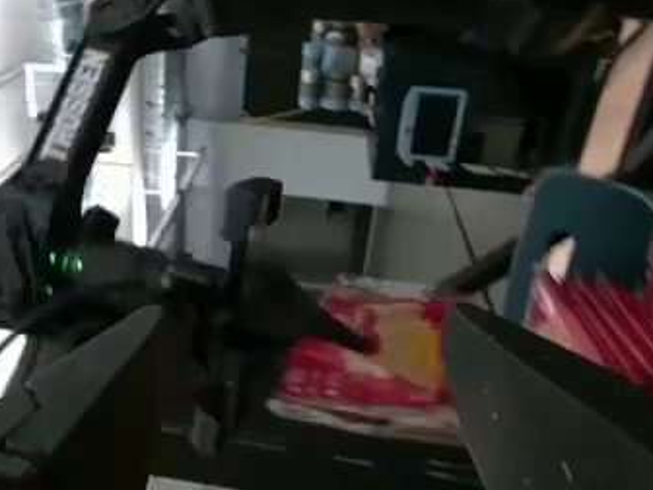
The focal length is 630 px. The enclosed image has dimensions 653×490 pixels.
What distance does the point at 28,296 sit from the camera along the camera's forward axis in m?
0.396

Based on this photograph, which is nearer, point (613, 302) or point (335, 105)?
point (613, 302)

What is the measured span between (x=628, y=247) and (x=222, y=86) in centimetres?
466.7

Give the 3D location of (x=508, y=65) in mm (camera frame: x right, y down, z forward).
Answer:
(705, -712, 2575)

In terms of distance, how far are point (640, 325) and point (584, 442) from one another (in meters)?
0.391

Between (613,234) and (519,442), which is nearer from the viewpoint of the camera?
(519,442)

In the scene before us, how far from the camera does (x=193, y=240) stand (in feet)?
17.397

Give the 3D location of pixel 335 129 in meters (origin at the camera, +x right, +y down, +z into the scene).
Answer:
(0.054, -0.914, 5.005)

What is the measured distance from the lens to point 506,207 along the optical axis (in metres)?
3.349

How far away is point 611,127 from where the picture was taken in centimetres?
65.6

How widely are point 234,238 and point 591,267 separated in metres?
0.289

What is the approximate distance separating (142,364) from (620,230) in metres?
0.486

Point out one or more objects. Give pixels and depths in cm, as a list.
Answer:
- basket (628, 288): 47.5 cm

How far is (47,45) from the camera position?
3.649 metres

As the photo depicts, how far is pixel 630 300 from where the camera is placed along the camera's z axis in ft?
1.500

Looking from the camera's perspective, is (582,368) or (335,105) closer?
(582,368)

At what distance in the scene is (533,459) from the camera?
84 millimetres

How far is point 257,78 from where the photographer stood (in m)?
4.636
